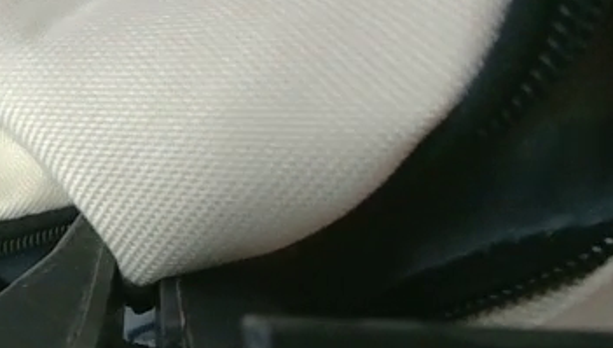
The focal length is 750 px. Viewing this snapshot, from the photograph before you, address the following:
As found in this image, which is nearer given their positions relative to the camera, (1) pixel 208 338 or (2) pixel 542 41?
(1) pixel 208 338

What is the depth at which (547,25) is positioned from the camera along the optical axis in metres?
0.10

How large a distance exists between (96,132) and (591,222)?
6.5 centimetres

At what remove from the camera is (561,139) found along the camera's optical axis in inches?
4.18

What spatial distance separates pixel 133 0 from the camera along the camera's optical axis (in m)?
0.10

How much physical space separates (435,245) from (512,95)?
2.4cm

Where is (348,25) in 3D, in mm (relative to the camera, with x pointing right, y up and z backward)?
(5, 19, -100)

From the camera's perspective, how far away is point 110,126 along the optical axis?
96 mm

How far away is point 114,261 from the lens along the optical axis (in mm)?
102

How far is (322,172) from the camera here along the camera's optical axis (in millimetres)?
98

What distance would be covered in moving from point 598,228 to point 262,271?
0.04 metres

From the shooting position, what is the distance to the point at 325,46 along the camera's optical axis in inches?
3.91

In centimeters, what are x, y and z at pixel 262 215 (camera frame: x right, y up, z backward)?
(-0.6, -0.5, -9.9)

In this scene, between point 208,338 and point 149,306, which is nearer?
point 208,338

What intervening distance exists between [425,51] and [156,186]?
0.124 ft

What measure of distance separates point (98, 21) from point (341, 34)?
35mm

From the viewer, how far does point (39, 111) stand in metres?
0.10

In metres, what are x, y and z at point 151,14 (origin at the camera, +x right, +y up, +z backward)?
(-0.022, 0.023, -0.104)

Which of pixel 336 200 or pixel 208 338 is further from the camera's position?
pixel 336 200

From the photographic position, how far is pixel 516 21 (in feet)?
0.32

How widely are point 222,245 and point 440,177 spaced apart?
0.03 m
